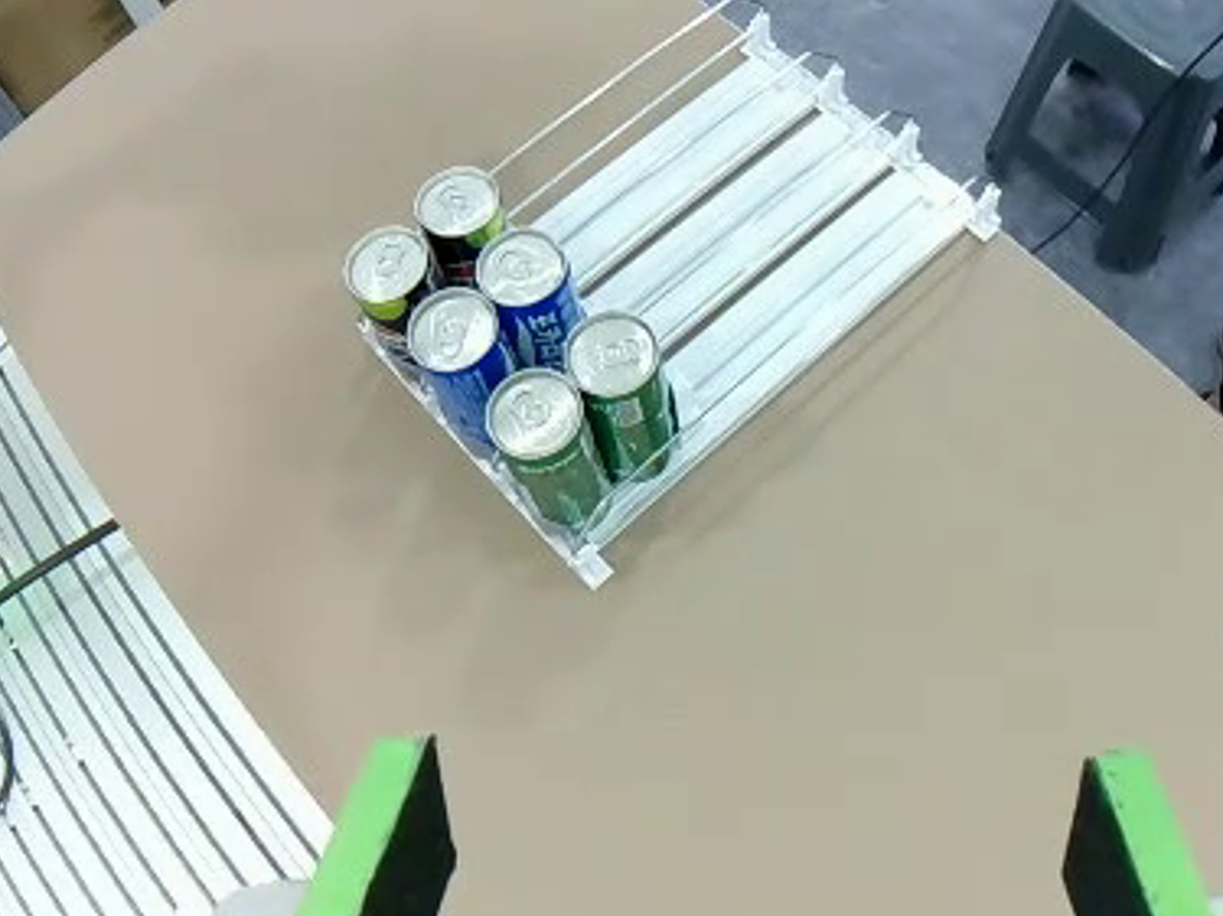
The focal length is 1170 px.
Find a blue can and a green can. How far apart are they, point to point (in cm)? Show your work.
Blue can: at (454, 334), depth: about 62.4 cm
Green can: at (614, 353), depth: about 61.9 cm
Difference in the image plane: about 8.9 cm
Depth difference = 62.4 - 61.9 = 0.5 cm
Straight-line distance = sqrt(difference in the image plane^2 + depth difference^2) = sqrt(8.9^2 + 0.5^2) = 8.9 cm
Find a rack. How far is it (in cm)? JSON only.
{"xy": [764, 213], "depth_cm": 80.8}
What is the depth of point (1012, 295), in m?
0.782
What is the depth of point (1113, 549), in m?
0.711
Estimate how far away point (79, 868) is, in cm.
77.6
